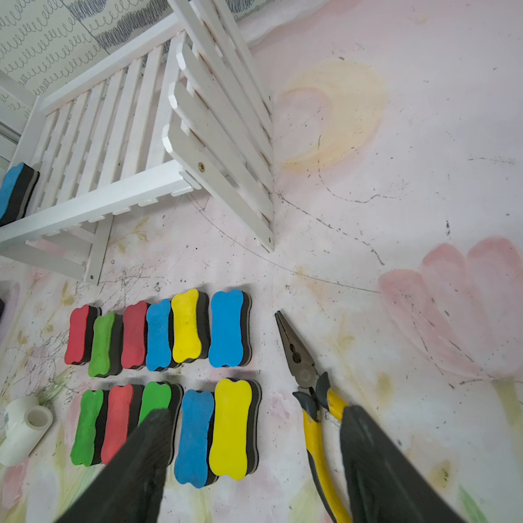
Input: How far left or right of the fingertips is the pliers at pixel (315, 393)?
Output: It's 5.1 centimeters right.
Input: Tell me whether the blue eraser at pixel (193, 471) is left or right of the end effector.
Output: Looks like left.
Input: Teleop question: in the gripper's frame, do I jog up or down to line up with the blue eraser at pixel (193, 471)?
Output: You'd move down.
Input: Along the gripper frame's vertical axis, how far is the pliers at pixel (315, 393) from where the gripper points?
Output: The gripper should go 11.3 centimeters down.
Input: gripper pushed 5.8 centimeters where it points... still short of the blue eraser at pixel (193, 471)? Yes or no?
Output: Yes
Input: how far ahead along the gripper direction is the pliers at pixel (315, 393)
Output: About 10.5 centimeters along the axis.
